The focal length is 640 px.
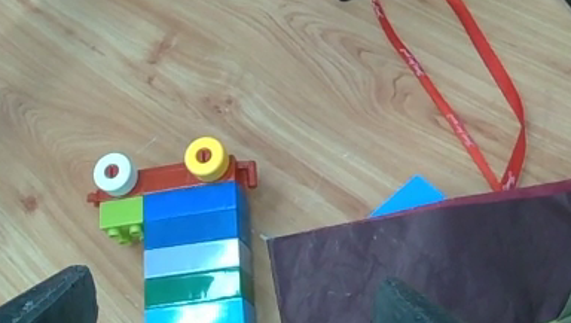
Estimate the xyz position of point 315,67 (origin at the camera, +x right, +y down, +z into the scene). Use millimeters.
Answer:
(23, -73, 510)

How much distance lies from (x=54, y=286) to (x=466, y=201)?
309mm

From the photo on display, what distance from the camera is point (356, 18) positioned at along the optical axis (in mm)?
527

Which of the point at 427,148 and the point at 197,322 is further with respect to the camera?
the point at 427,148

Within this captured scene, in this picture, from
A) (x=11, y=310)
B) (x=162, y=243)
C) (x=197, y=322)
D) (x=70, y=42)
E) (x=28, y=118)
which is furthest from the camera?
(x=70, y=42)

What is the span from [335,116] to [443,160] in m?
0.087

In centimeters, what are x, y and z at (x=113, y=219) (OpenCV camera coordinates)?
(-11.5, 3.9, 42.0)

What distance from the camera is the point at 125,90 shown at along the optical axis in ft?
1.770

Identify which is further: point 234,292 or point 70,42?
point 70,42

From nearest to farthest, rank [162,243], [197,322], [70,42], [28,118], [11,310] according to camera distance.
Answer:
[11,310], [197,322], [162,243], [28,118], [70,42]

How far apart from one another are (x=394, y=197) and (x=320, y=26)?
0.191 m

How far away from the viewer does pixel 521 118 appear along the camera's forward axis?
44.4 centimetres

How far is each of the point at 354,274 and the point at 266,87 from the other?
187 millimetres

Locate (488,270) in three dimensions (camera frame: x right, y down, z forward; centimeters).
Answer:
(11.9, 6.4, 37.7)

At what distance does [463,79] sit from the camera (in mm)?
475

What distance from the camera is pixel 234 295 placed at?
0.384 metres

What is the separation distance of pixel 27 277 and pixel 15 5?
0.993 ft

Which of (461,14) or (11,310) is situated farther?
(461,14)

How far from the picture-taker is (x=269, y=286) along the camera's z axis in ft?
1.374

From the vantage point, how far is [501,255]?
381 millimetres

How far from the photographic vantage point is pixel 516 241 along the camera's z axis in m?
0.385

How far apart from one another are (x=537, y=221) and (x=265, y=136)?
20.0cm

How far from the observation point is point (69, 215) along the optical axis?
19.03 inches
